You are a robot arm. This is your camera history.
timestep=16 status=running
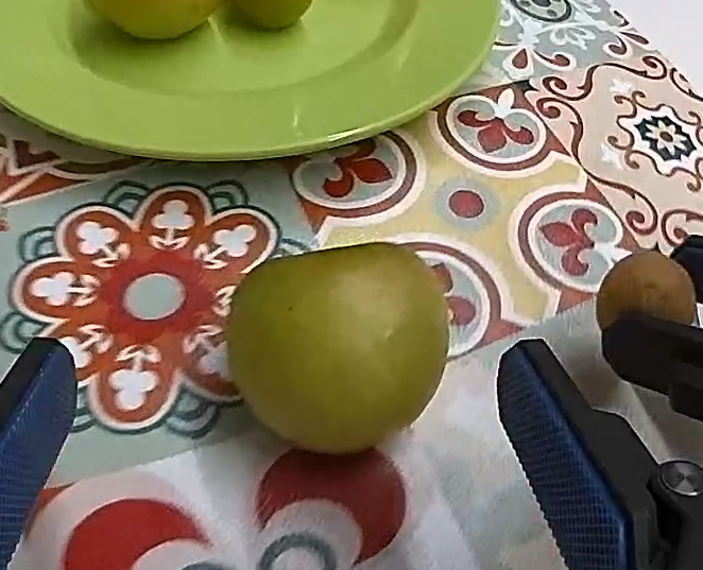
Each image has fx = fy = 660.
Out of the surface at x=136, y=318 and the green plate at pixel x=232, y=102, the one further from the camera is the green plate at pixel x=232, y=102.
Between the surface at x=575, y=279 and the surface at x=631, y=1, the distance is 7.3 inches.
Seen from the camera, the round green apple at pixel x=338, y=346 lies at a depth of 5.0 inches.
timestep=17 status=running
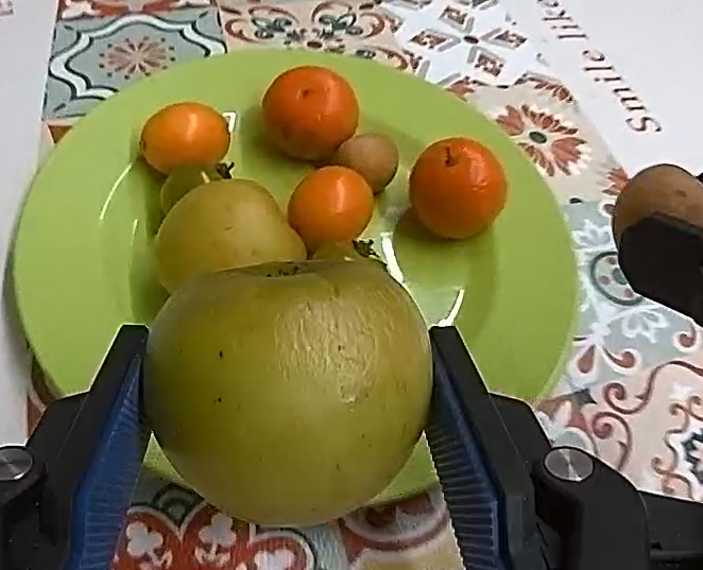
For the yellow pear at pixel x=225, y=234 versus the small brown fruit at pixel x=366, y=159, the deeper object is the small brown fruit.
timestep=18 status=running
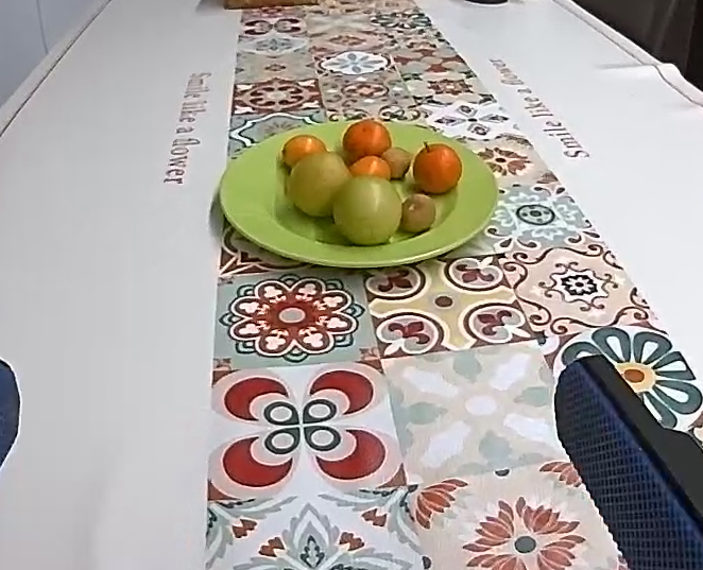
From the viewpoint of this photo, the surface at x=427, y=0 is 40.5 inches away.
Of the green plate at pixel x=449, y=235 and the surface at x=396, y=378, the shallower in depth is the surface at x=396, y=378.
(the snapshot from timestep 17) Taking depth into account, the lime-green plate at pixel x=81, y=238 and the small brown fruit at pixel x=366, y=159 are 4.6 inches apart.
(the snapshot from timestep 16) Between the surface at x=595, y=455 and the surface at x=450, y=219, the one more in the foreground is the surface at x=595, y=455.
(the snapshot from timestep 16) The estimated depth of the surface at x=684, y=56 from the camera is 10.6 inches.
